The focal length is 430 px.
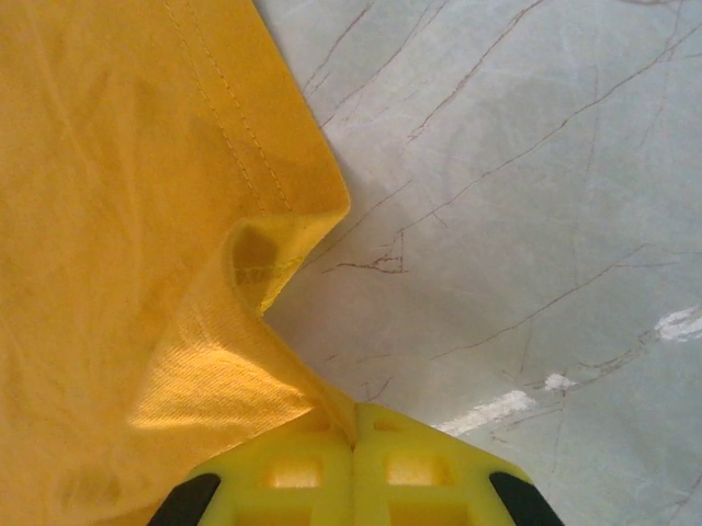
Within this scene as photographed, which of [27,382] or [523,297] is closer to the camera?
[523,297]

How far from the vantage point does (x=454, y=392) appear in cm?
10.8

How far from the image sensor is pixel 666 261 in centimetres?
8.3

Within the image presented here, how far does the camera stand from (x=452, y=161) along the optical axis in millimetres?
93

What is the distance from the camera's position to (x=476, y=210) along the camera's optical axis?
9.4cm

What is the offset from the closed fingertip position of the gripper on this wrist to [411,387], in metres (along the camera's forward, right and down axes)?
(0.019, 0.016, -0.003)

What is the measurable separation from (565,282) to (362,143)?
0.177ft

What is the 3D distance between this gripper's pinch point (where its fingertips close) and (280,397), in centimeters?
2.5

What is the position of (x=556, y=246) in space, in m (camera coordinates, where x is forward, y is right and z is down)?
(0.090, 0.044, -0.004)

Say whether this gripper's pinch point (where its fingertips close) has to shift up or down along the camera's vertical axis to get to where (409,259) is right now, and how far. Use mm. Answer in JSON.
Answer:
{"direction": "up", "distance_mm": 36}

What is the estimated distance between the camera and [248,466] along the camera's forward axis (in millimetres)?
66

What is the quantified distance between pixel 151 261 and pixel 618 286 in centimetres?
12.4

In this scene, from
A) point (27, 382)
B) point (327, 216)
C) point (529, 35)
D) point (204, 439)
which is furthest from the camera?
point (27, 382)

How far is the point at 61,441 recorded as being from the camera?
18.0cm

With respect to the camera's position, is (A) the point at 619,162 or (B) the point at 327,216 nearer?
(A) the point at 619,162

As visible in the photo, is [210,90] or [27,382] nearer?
[210,90]

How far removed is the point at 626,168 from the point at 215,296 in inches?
3.56

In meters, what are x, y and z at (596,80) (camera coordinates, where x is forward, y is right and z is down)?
(0.079, 0.047, -0.034)

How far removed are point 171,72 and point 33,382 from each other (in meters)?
0.145

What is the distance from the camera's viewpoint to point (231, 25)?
0.335ft

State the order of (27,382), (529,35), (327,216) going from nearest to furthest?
(529,35) < (327,216) < (27,382)

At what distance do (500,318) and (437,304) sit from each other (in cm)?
1.5

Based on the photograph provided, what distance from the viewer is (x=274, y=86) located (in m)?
0.103

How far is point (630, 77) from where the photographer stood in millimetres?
77

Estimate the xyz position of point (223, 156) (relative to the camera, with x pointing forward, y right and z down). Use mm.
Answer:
(112, -32, -28)

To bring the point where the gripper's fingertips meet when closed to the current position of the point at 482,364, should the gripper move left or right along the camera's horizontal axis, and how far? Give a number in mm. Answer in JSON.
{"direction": "right", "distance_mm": 31}

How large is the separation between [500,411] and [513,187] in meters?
0.054
